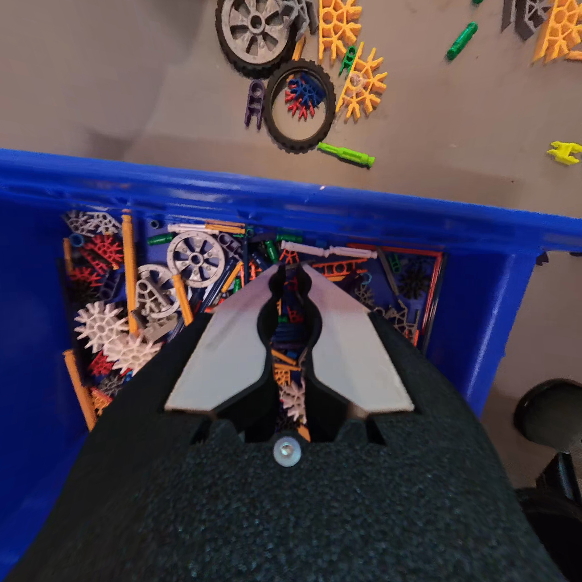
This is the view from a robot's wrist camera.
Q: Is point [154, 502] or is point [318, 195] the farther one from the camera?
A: point [318, 195]
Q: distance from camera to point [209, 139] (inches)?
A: 6.3 in
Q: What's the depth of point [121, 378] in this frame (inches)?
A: 7.5 in
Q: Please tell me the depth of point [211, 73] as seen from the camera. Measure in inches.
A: 5.9 in
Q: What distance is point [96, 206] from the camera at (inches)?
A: 5.7 in
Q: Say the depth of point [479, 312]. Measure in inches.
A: 5.7 in
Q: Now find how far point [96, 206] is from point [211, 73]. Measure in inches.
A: 4.1 in
